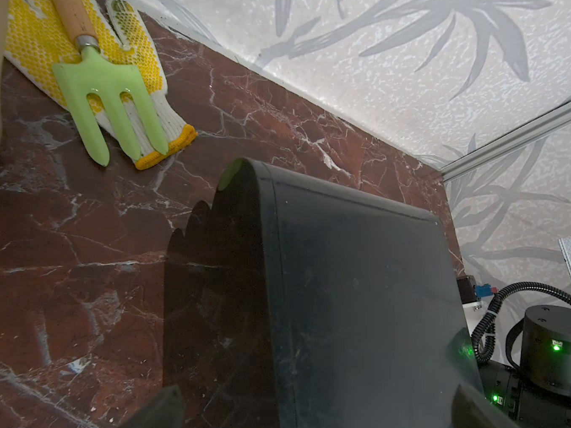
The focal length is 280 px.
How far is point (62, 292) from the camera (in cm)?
22.1
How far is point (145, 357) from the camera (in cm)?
24.4
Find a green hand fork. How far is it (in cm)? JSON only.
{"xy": [101, 78], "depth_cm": 26.6}
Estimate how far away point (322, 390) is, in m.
0.14
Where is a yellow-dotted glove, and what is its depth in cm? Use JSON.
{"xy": [39, 46], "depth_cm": 24.7}
